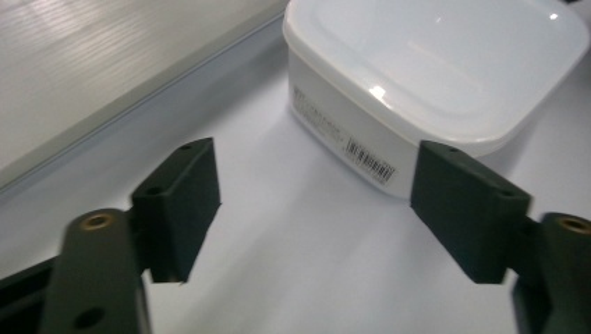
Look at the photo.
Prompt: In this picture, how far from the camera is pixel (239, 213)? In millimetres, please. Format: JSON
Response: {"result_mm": 157}

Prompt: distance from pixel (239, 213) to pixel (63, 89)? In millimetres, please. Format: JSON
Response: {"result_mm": 125}

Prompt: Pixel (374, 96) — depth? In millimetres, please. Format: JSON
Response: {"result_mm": 118}

